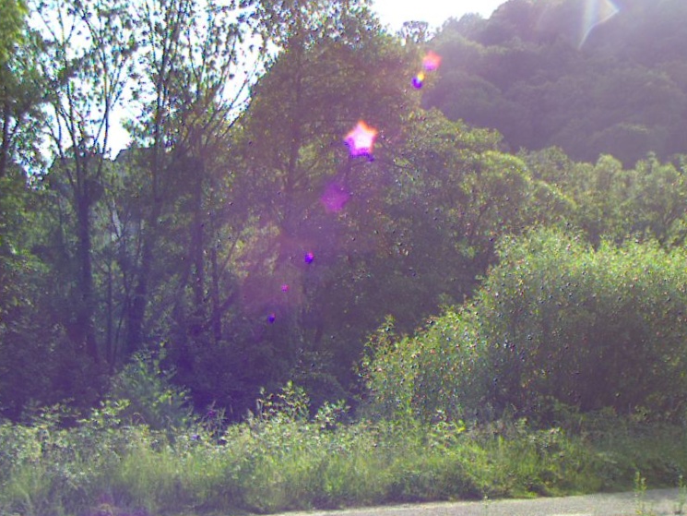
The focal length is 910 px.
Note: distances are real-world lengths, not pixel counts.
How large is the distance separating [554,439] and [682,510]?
8.33 ft

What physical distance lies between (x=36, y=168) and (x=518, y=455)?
15302 millimetres

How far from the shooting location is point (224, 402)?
1937 centimetres

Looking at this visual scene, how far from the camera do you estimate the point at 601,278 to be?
630 inches

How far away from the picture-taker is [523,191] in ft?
102

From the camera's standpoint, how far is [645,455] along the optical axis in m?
12.4

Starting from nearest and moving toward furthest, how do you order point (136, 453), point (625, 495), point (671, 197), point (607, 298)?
1. point (136, 453)
2. point (625, 495)
3. point (607, 298)
4. point (671, 197)

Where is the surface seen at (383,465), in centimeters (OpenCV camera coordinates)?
(45, 225, 1019)

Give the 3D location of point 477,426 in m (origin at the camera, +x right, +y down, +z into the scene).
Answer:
(1.81, 2.23, 12.62)

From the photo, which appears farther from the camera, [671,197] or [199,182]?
[671,197]

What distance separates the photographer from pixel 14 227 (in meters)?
17.8

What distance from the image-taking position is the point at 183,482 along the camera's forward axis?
866cm

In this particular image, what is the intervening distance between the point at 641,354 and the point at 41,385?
13693 millimetres

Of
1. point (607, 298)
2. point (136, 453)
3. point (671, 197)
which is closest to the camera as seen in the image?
point (136, 453)

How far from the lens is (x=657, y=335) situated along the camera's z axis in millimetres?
15908

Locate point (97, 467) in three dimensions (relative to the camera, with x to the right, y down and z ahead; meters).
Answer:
(-2.42, 1.97, 8.60)

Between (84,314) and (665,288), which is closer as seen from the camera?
(665,288)

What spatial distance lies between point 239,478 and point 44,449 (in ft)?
7.73

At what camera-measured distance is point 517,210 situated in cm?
3438

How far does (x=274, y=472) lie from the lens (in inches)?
377

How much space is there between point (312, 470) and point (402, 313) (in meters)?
13.3

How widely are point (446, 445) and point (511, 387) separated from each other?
5.47 metres

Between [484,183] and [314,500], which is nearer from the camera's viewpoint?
[314,500]
